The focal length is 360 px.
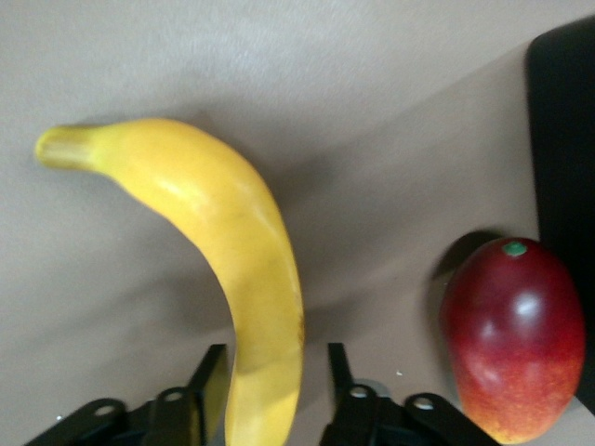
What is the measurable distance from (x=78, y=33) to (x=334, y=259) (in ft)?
0.48

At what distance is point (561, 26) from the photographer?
0.533 feet

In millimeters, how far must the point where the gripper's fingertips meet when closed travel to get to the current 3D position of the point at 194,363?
59

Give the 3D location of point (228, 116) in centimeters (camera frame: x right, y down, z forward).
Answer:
(-3.2, -4.8, 15.8)

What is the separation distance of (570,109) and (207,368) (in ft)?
0.61

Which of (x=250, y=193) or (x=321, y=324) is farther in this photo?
(x=321, y=324)

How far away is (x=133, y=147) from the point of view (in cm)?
13.6

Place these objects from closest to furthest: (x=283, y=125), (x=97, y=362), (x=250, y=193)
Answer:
(x=250, y=193)
(x=283, y=125)
(x=97, y=362)

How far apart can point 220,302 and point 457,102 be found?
0.15 m

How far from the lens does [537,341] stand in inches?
6.04

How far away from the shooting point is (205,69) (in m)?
0.15

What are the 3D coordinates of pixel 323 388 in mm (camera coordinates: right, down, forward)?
(14, 97, 216)

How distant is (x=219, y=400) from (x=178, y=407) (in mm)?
42

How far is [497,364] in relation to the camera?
0.526 feet

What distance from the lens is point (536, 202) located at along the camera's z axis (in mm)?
197

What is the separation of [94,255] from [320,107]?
0.13 meters

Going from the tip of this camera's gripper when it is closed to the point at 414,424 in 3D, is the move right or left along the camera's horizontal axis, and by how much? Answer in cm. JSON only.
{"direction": "right", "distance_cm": 4.3}

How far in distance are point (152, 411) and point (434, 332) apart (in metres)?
0.16

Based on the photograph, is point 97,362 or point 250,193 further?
point 97,362

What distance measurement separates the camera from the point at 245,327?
151 mm

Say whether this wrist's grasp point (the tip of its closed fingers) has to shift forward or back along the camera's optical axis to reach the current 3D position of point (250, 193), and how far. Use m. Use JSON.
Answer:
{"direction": "back", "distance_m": 0.022}

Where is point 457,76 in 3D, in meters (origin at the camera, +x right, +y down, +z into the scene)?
(0.074, -0.071, 0.168)

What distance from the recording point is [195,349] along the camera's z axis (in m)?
0.19

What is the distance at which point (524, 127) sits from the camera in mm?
183

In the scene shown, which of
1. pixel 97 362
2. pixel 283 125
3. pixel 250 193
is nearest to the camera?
pixel 250 193

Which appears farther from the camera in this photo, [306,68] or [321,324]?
[321,324]

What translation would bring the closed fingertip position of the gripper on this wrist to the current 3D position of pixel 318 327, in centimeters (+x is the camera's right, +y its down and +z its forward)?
(2.0, -0.6, 3.7)
